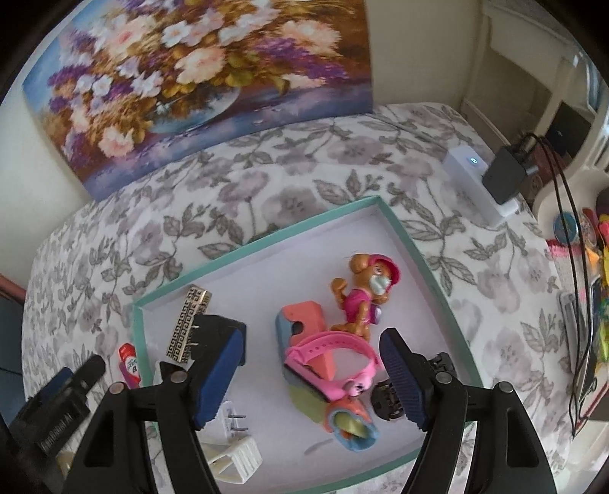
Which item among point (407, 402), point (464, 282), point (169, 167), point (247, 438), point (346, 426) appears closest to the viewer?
point (407, 402)

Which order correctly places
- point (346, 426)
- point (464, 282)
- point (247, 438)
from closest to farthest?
point (346, 426)
point (247, 438)
point (464, 282)

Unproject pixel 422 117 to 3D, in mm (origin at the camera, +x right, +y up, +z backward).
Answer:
(197, 260, -310)

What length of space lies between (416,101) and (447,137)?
0.147 metres

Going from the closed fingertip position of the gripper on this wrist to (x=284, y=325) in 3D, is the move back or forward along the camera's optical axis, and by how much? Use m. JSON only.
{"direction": "forward", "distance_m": 0.062}

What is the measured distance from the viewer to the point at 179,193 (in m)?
0.301

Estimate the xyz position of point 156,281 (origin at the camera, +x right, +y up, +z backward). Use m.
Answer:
(-0.191, -0.018, -0.249)

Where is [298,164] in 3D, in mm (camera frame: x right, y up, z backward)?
(-13, 135, -286)

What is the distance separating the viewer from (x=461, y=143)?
0.281 metres

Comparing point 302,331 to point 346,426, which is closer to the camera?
point 346,426

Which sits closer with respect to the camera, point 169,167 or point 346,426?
point 346,426

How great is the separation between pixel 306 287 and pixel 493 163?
25.1cm

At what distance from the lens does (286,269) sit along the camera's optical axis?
231mm

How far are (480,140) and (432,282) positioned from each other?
322 mm

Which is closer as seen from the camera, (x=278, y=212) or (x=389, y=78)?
(x=278, y=212)

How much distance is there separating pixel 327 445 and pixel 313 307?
0.129m

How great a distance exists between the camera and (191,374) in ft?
0.237

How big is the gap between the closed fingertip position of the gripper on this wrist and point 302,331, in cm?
6.2

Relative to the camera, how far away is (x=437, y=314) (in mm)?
191

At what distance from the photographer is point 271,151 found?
1.002 feet

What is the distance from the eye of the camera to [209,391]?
7.0 cm

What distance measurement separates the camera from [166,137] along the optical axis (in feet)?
0.969

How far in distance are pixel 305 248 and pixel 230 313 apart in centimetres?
9.9

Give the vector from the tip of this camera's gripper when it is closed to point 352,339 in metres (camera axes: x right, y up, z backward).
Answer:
(0.030, -0.015, -0.029)

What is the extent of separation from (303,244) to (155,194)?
0.276 m

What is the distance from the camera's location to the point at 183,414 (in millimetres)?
53

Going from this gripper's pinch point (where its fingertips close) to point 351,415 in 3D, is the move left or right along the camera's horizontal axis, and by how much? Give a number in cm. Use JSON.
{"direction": "right", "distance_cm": 2.4}
